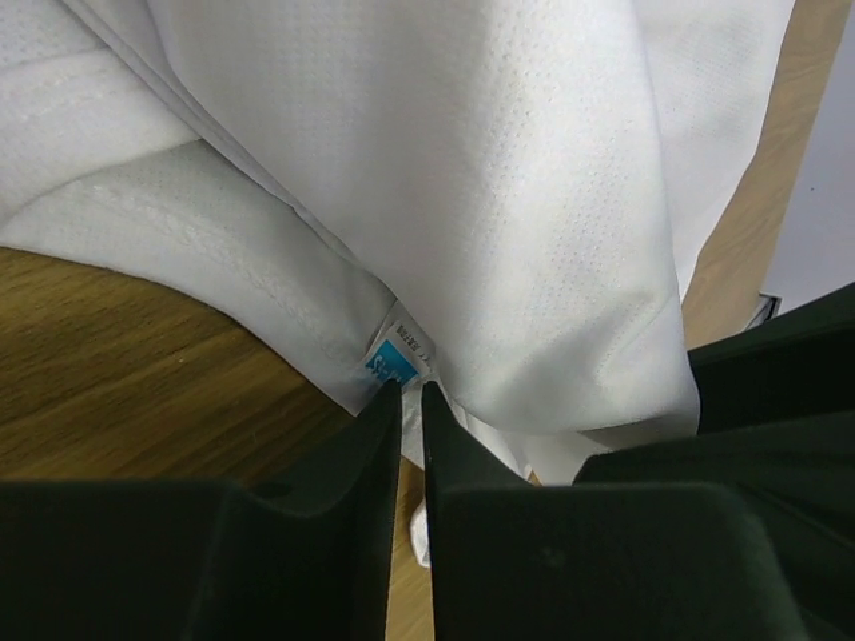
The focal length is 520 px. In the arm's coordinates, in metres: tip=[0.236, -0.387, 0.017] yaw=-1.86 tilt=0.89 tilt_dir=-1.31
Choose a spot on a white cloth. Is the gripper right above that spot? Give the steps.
White cloth: at (515, 170)
Where the gripper would land: (410, 384)
Gap right in the picture ≈ -0.009 m (measured in the arm's xy plane; from this camera angle, the point appears right of the landing spot)
Gap up in the picture ≈ 0.065 m
Picture right, in the arm's axes = (cos(yaw), sin(yaw)) = (cos(-1.86), sin(-1.86)) = (-0.285, -0.958)
Picture up, in the arm's axes = (-sin(yaw), cos(yaw)) = (0.958, -0.285)
Move = gap right × picture right + gap up × picture up = -0.009 × (-0.285, -0.958) + 0.065 × (0.958, -0.285) = (0.065, -0.010) m
New position = tip + move = (0.236, -0.387) + (0.065, -0.010) = (0.301, -0.397) m
Length of the move = √(0.065² + (-0.010)²) = 0.066 m
Lined up (within 0.02 m)? 0.066 ≥ 0.02, so no
